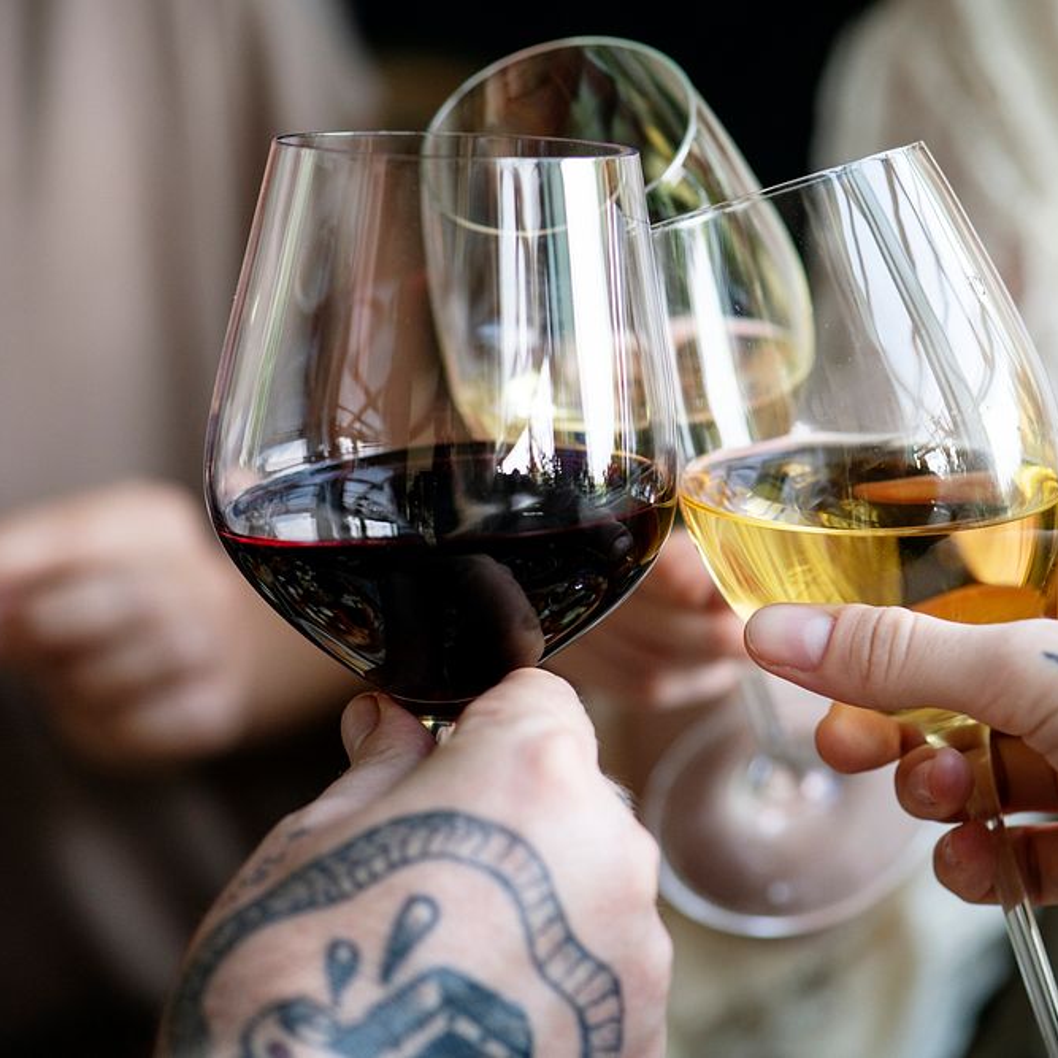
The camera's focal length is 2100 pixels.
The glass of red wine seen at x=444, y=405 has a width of 10.0 centimeters.
